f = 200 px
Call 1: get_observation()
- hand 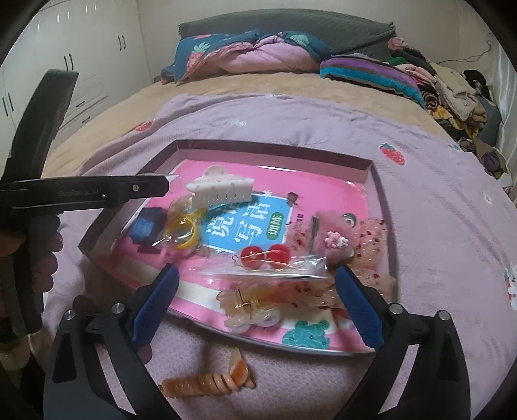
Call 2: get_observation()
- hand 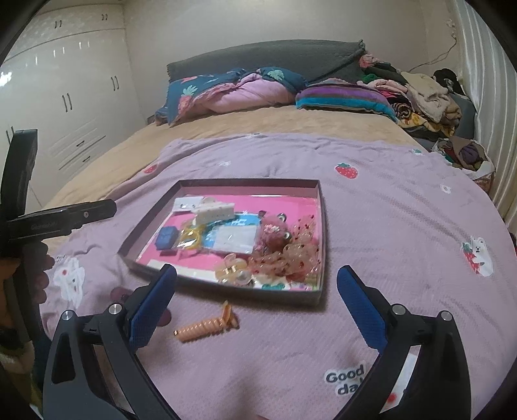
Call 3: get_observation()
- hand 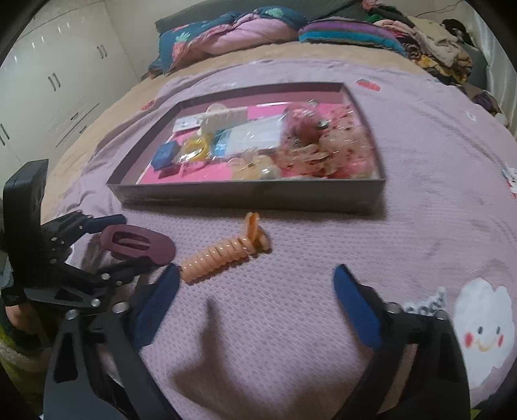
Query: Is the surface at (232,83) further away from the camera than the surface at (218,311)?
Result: Yes.
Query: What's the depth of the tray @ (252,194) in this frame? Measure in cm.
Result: 15.8 cm.
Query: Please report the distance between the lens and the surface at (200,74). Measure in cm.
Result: 51.9 cm.
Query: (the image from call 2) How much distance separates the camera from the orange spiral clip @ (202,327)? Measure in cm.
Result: 19.0 cm.
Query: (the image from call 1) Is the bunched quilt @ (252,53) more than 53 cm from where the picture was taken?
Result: Yes.
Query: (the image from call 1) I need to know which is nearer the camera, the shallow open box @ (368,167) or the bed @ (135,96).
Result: The shallow open box.
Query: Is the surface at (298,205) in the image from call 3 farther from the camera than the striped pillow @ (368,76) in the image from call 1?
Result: No.
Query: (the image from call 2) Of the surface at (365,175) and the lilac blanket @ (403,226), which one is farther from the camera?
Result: The surface at (365,175).
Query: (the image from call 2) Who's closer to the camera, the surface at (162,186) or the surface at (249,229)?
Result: The surface at (249,229).
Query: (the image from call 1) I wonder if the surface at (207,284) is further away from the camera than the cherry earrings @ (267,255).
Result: Yes.
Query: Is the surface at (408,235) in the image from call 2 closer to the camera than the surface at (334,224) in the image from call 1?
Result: No.
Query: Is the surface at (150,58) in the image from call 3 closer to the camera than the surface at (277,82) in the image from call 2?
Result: No.
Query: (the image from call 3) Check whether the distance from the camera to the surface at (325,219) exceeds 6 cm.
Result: Yes.
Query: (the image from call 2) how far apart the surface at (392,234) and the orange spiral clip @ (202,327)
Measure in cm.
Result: 30.3 cm.
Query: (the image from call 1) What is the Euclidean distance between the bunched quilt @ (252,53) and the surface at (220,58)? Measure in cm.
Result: 18.6 cm.
